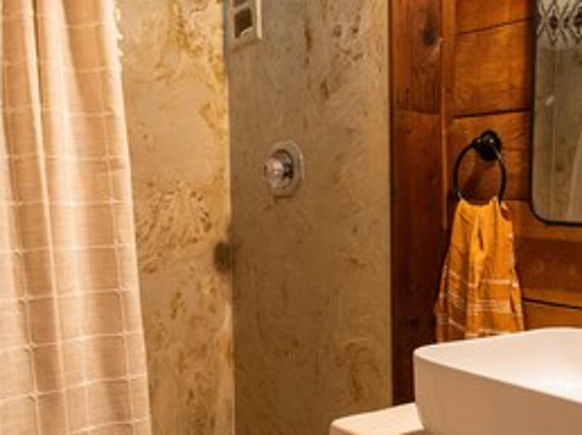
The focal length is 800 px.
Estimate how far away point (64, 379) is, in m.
1.246
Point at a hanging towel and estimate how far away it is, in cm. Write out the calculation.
Position in the image: (479, 276)
Endpoints: (472, 336), (486, 203)
Apparent size = √((486 - 472)² + (336 - 203)²) = 134 px
Physical size ≈ 25.8 cm
Distance from the camera = focal length × physical size / apparent size = 800 × 25.8 / 134 = 154.0 cm
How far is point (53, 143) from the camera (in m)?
1.257
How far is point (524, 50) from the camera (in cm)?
157.4
